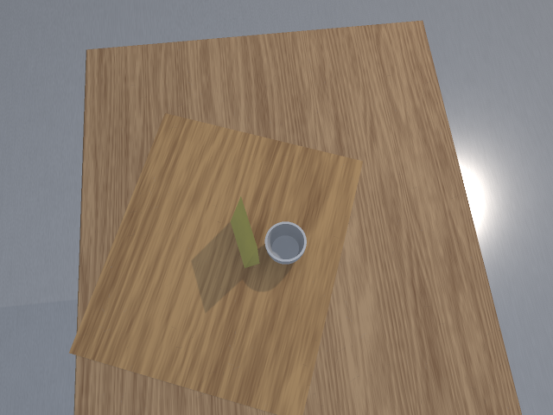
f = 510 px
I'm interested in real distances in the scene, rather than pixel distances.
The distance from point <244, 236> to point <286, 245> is 3 inches.
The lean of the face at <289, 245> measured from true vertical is 90°.
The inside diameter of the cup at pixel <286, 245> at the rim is 2 inches.
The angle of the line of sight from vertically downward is 20°.
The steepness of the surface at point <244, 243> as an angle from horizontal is 75°.
